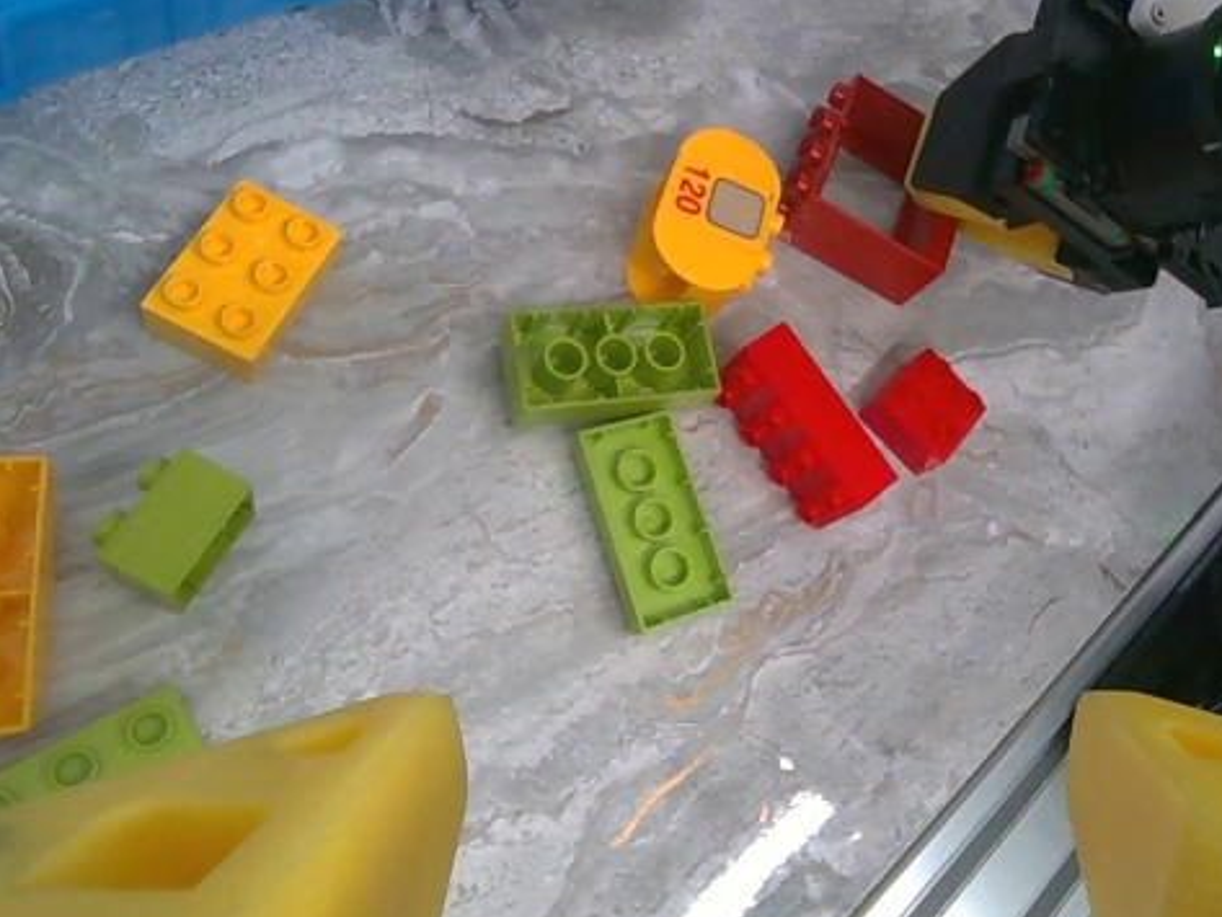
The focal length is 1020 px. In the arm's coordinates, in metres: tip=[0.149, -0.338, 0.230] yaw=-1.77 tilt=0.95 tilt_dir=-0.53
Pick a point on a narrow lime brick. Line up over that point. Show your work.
Narrow lime brick: at (654, 517)
Spot straight below the gripper: (437, 807)
Gap right in the image ≈ 0.053 m
Gap up in the image ≈ 0.084 m
Image right, in the arm's axes = (cos(yaw), sin(yaw)) = (cos(-1.77), sin(-1.77)) = (-0.198, -0.980)
Image up, in the arm's axes = (-sin(yaw), cos(yaw)) = (0.980, -0.198)
Move = gap right × image right + gap up × image up = 0.053 × (-0.198, -0.980) + 0.084 × (0.980, -0.198) = (0.072, -0.069) m
Goal = tip + move = (0.149, -0.338) + (0.072, -0.069) = (0.221, -0.407) m
Distance to move = √(0.072² + (-0.069)²) = 0.100 m
Lined up to begin with (within 0.02 m)? 0.100 ≥ 0.02, so no
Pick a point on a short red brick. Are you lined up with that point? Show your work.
Short red brick: at (923, 409)
Spot straight below the gripper: (437, 807)
Gap right in the image ≈ 0.146 m
Gap up in the image ≈ 0.130 m
Image right, in the arm's axes = (cos(yaw), sin(yaw)) = (cos(-1.77), sin(-1.77)) = (-0.198, -0.980)
Image up, in the arm's axes = (-sin(yaw), cos(yaw)) = (0.980, -0.198)
Move = gap right × image right + gap up × image up = 0.146 × (-0.198, -0.980) + 0.130 × (0.980, -0.198) = (0.098, -0.169) m
Goal = tip + move = (0.149, -0.338) + (0.098, -0.169) = (0.247, -0.507) m
Distance to move = √(0.098² + (-0.169)²) = 0.195 m
Lined up (within 0.02 m)? 0.195 ≥ 0.02, so no
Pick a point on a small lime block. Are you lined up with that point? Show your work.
Small lime block: at (174, 528)
Spot straight below the gripper: (437, 807)
Gap right in the image ≈ -0.074 m
Gap up in the image ≈ 0.059 m
Image right, in the arm's axes = (cos(yaw), sin(yaw)) = (cos(-1.77), sin(-1.77)) = (-0.198, -0.980)
Image up, in the arm's axes = (-sin(yaw), cos(yaw)) = (0.980, -0.198)
Move = gap right × image right + gap up × image up = -0.074 × (-0.198, -0.980) + 0.059 × (0.980, -0.198) = (0.072, 0.061) m
Goal = tip + move = (0.149, -0.338) + (0.072, 0.061) = (0.221, -0.277) m
Distance to move = √(0.072² + 0.061²) = 0.094 m
Lined up (within 0.02 m)? 0.094 ≥ 0.02, so no
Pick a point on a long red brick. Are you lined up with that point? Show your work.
Long red brick: at (799, 422)
Spot straight below the gripper: (437, 807)
Gap right in the image ≈ 0.092 m
Gap up in the image ≈ 0.114 m
Image right, in the arm's axes = (cos(yaw), sin(yaw)) = (cos(-1.77), sin(-1.77)) = (-0.198, -0.980)
Image up, in the arm's axes = (-sin(yaw), cos(yaw)) = (0.980, -0.198)
Move = gap right × image right + gap up × image up = 0.092 × (-0.198, -0.980) + 0.114 × (0.980, -0.198) = (0.094, -0.113) m
Goal = tip + move = (0.149, -0.338) + (0.094, -0.113) = (0.243, -0.451) m
Distance to move = √(0.094² + (-0.113)²) = 0.147 m
Lined up (within 0.02 m)? 0.147 ≥ 0.02, so no
